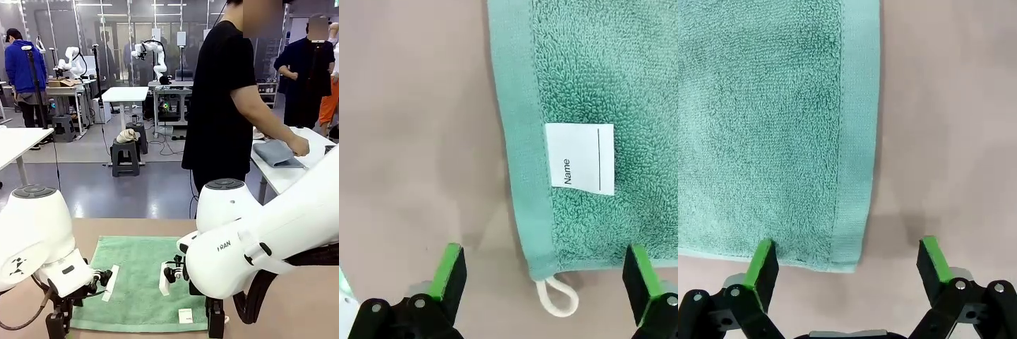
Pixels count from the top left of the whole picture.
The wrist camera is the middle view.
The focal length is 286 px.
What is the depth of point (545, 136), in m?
0.127
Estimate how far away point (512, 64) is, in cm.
11.6
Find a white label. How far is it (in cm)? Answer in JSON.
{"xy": [579, 158], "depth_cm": 13.0}
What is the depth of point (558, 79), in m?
0.117
